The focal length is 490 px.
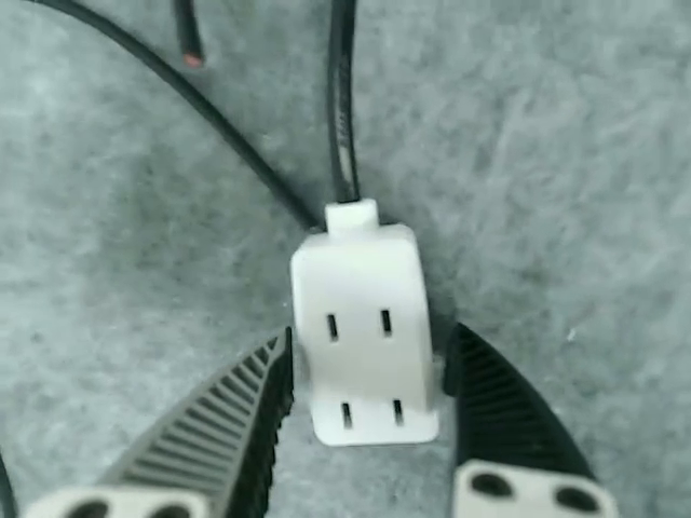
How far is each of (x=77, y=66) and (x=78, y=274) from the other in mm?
54

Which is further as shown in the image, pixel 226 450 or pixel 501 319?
pixel 501 319

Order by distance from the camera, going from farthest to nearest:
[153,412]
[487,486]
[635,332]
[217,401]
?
[153,412]
[635,332]
[217,401]
[487,486]

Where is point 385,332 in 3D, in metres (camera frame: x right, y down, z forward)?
(0.009, 0.016, 0.106)

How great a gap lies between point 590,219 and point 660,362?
0.131 ft

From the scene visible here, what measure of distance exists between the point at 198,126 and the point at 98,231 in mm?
40

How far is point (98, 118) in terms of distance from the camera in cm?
12.3

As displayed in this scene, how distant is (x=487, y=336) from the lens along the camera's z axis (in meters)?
0.123

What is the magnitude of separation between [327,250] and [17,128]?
0.091m

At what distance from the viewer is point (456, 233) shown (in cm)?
11.8

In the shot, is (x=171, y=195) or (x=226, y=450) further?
(x=171, y=195)

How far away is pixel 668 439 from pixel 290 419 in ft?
0.323

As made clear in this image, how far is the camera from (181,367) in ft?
0.455

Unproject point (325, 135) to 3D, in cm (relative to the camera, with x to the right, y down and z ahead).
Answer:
(-0.4, -3.0, 11.6)

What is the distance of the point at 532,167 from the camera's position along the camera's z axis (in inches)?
4.39

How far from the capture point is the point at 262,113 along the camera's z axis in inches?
4.62

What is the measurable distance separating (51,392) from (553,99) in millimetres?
158

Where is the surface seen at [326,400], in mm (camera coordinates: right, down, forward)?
(-4, 31, 108)

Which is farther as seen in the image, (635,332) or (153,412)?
(153,412)

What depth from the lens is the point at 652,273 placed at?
0.372ft

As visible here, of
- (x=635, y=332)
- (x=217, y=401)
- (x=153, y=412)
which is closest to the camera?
(x=217, y=401)

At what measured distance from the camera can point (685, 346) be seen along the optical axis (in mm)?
116

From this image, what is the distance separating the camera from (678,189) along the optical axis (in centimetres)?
10.8
